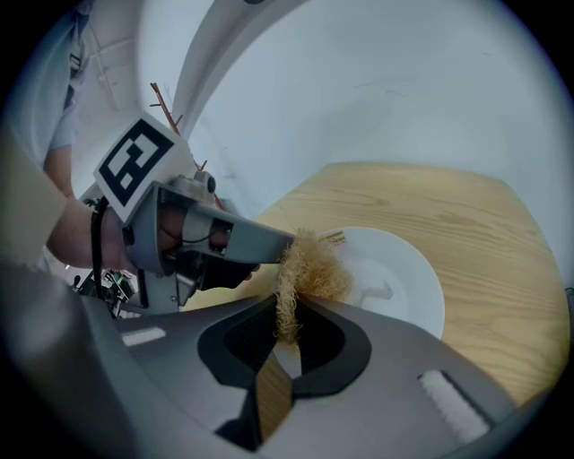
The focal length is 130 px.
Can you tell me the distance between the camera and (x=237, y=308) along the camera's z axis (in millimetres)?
70

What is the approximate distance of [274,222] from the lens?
287 mm

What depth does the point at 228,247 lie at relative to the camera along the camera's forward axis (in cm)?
9.0

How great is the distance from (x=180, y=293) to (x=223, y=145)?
1.046 metres

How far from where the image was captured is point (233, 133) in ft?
2.235

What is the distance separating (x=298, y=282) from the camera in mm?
105

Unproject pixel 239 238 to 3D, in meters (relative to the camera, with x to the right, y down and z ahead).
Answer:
(-0.035, 0.007, 0.092)

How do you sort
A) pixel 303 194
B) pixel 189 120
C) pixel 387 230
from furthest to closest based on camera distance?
1. pixel 189 120
2. pixel 303 194
3. pixel 387 230

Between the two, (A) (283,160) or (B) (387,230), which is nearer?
(B) (387,230)

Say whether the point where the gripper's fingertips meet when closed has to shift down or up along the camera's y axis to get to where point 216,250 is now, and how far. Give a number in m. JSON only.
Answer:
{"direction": "up", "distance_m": 0.036}

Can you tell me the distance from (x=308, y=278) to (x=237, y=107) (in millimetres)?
821

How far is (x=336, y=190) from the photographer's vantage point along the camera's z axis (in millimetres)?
301

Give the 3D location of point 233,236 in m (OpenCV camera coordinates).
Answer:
(-0.038, 0.006, 0.090)

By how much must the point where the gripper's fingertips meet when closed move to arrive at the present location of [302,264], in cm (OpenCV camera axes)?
(1.9, -2.3, 0.3)

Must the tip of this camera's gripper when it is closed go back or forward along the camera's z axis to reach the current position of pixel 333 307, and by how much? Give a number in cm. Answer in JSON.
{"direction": "back", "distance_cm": 3.0}

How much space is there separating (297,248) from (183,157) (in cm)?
11.5

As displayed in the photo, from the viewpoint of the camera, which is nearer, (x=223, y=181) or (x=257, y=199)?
(x=257, y=199)

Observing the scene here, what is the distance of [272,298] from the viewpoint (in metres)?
0.093

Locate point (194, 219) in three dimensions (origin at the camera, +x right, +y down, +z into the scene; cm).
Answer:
(-6.6, -0.6, 8.3)

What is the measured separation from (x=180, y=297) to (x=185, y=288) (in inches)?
0.41

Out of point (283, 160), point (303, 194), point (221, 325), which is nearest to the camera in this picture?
point (221, 325)

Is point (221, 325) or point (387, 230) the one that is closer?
point (221, 325)

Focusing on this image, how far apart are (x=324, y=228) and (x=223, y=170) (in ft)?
3.859

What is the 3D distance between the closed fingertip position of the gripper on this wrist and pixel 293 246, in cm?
4.0

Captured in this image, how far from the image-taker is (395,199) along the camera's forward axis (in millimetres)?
205

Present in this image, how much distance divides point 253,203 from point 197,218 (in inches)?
43.06

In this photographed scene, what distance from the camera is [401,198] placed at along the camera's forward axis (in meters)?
0.201
